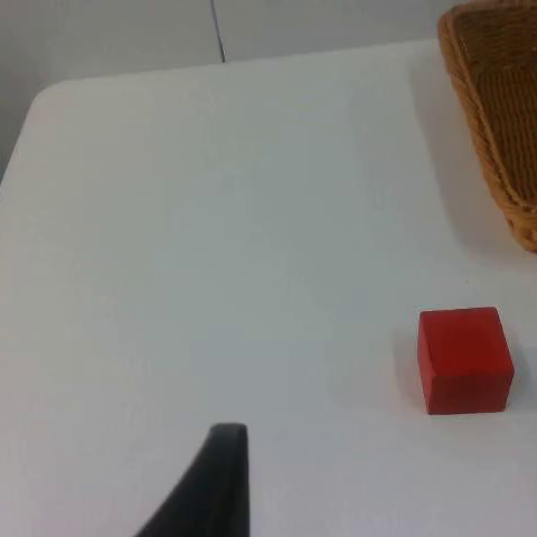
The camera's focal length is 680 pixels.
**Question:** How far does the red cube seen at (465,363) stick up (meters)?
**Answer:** 0.05 meters

